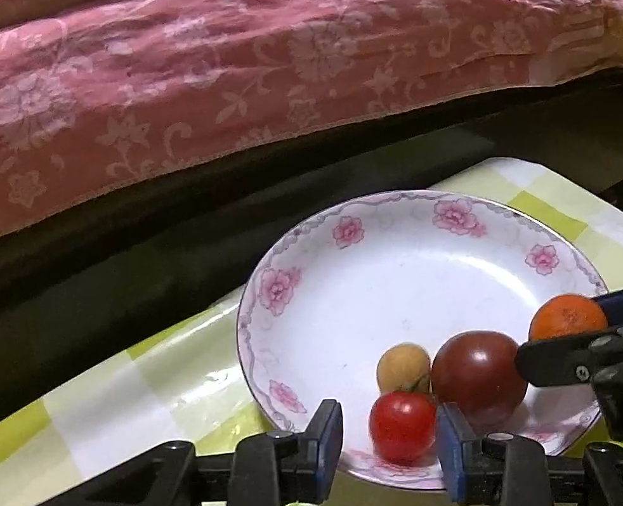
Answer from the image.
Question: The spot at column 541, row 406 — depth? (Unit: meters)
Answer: 0.183 meters

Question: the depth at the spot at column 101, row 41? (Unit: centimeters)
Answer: 21.0 centimeters

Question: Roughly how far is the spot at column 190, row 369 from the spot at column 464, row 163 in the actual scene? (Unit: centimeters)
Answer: 24.2 centimeters

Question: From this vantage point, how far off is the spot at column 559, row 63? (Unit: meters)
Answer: 0.346 meters

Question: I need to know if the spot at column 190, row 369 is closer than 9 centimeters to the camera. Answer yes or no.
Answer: No

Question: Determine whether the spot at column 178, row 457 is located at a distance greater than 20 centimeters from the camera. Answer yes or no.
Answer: No

